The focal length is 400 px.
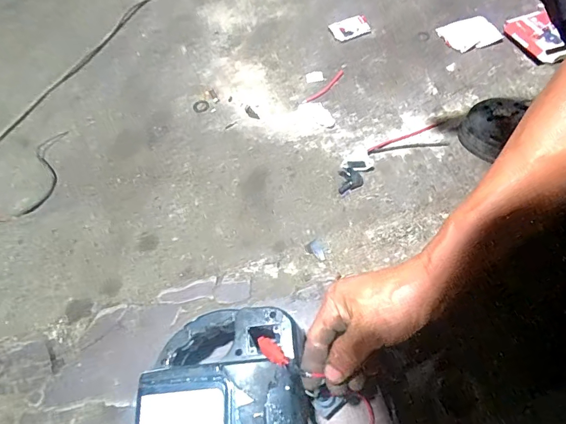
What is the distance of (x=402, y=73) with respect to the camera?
2.325 feet

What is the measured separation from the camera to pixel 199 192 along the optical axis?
0.628 meters

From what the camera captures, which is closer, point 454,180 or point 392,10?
point 454,180

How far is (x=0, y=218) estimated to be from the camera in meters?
0.692

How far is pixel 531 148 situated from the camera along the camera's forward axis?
280 mm

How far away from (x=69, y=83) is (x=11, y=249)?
1.215 feet

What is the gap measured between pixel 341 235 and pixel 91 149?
0.479m

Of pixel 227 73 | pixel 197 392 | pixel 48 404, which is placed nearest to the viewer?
pixel 197 392

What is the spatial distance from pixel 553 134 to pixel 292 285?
33.8cm

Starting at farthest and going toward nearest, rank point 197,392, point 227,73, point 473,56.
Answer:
point 227,73 → point 473,56 → point 197,392

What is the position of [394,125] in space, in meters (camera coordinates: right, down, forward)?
(0.181, -0.140, 0.634)

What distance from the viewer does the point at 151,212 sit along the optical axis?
62.2 centimetres

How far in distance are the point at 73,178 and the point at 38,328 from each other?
0.874 feet

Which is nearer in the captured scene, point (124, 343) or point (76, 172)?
point (124, 343)

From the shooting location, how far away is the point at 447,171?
563 mm

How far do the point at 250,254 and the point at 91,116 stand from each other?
0.464 m

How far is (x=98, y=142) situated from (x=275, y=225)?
391 millimetres

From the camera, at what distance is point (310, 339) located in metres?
0.337

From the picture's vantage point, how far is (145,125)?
75.8 cm

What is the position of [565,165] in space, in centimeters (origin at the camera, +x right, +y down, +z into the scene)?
(20.2, -3.3, 27.3)

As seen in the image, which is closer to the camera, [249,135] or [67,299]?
[67,299]

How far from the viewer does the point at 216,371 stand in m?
0.376

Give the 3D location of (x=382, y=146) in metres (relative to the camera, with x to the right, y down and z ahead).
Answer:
(0.154, -0.100, 0.606)
